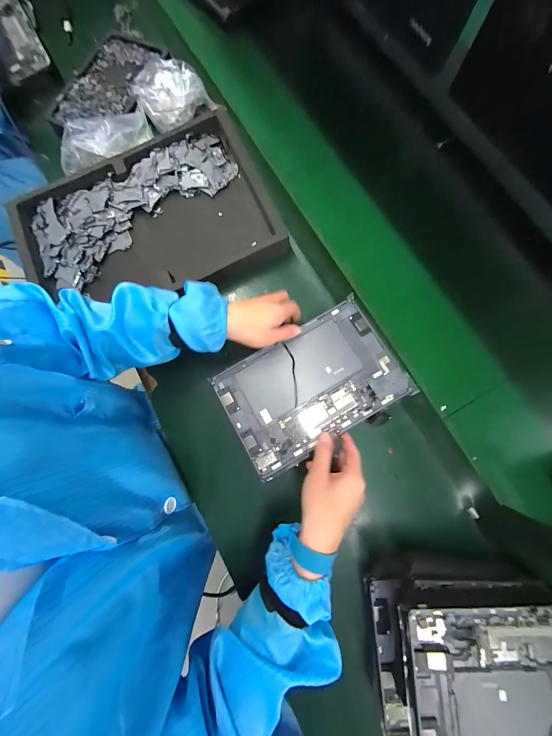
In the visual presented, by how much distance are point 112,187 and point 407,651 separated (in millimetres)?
768

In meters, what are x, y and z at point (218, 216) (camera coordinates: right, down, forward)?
(-0.102, -0.269, 0.422)

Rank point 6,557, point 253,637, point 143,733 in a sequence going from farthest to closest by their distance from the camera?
1. point 253,637
2. point 143,733
3. point 6,557

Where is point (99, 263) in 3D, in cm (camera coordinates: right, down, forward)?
(-30.7, -18.1, 41.2)

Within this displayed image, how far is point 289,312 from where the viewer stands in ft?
1.117

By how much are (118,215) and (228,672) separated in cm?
64.7

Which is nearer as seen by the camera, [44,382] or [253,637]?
[44,382]

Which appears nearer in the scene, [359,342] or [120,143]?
[359,342]

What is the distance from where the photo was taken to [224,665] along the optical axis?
0.246 meters

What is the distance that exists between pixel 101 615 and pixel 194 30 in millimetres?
1045

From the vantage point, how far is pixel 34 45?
491 mm

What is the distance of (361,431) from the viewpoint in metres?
0.368

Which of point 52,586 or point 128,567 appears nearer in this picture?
point 52,586

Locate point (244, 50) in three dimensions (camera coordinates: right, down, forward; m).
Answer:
(-0.076, -0.762, 0.567)

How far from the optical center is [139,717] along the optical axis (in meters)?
0.191

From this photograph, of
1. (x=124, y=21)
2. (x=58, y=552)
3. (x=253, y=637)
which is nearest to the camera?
(x=58, y=552)

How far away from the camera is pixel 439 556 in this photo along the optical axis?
30.0 cm

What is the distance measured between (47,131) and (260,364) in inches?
30.12

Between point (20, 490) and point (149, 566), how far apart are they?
148mm

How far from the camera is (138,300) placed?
295 millimetres

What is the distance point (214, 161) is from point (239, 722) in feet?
2.401

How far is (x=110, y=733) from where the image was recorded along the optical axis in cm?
17.2

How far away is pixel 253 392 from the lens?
1.189 ft
